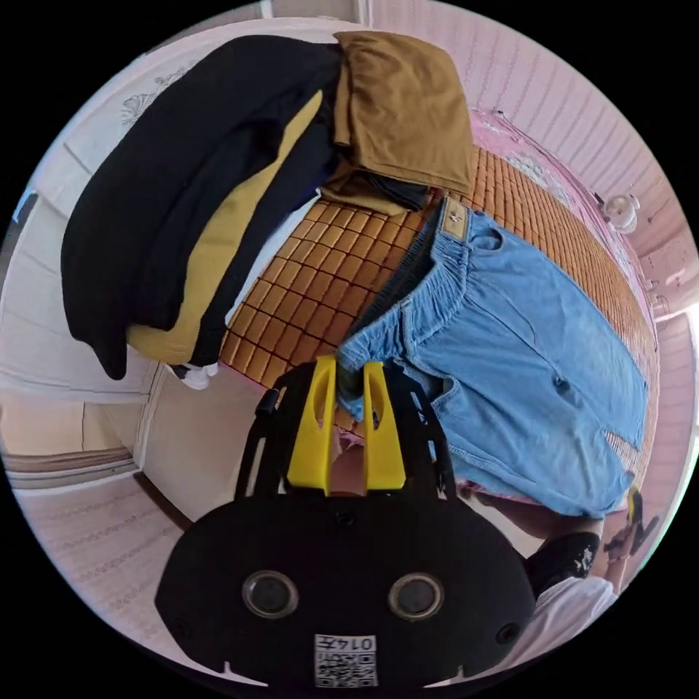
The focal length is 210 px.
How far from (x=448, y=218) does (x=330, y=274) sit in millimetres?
165

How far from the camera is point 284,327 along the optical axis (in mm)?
210

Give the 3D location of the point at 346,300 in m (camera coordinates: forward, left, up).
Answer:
(0.214, 0.006, 0.059)

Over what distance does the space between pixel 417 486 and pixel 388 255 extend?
0.233m

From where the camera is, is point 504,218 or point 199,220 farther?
point 504,218

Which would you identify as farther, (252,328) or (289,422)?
(252,328)

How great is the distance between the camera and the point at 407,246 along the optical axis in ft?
0.739

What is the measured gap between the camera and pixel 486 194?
258 mm

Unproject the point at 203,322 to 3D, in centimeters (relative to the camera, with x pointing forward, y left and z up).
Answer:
(14.8, 12.8, 2.8)

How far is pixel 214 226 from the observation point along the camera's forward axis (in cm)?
10.7

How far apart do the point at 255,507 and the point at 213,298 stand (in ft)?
0.525

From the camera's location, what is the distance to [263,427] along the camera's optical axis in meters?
0.075

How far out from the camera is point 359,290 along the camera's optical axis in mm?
216

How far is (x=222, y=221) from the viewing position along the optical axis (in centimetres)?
11.0

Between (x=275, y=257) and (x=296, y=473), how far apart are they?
0.807ft

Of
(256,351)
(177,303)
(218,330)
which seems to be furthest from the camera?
(256,351)

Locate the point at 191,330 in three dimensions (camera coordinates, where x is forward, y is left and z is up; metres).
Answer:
(0.134, 0.129, 0.020)

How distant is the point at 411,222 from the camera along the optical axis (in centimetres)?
23.2

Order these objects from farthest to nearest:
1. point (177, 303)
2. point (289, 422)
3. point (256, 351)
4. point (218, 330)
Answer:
point (256, 351)
point (218, 330)
point (177, 303)
point (289, 422)

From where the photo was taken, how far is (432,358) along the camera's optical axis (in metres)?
0.178

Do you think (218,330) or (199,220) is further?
(218,330)

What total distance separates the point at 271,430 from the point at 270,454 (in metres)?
0.011

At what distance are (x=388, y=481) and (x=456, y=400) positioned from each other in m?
0.141
